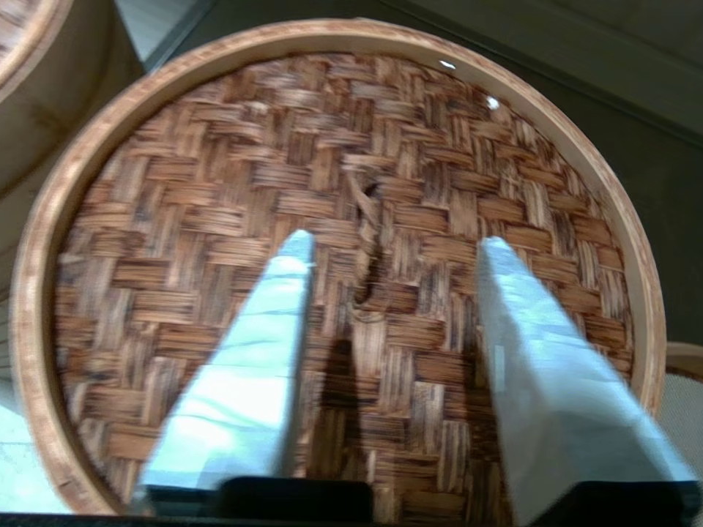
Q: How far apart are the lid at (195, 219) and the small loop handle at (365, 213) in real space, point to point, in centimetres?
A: 7.3 cm
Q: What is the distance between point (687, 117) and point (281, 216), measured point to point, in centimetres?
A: 58.0 cm
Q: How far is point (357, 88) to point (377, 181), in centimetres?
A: 5.9 cm
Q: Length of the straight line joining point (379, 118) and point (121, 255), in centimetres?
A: 13.4 cm
